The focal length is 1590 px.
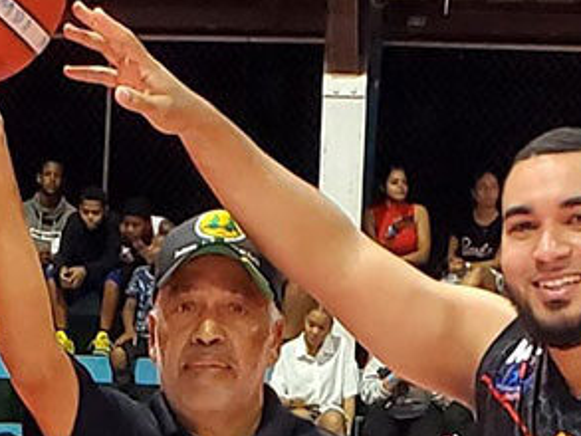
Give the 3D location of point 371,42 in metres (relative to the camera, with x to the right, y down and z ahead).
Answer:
(0.65, -1.43, 13.25)

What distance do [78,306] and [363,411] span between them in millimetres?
2689

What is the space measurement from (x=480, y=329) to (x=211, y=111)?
690 millimetres

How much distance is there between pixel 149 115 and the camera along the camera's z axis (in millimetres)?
2671

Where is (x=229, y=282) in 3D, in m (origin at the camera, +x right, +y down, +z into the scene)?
(-0.11, 0.11, 2.77)

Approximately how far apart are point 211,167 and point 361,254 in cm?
35

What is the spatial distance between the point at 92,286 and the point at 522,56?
442 cm

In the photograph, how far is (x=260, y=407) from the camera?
9.29 feet

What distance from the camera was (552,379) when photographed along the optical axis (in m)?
2.83

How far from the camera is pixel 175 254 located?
109 inches

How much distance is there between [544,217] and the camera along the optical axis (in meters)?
2.74

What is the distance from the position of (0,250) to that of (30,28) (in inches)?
18.7

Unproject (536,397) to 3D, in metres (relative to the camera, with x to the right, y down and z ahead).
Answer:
(0.42, 0.31, 2.83)

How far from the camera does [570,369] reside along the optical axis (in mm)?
2797

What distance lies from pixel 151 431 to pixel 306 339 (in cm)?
839

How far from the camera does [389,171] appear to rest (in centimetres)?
1420

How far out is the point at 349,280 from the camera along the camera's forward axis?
9.62ft

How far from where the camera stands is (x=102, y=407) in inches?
109
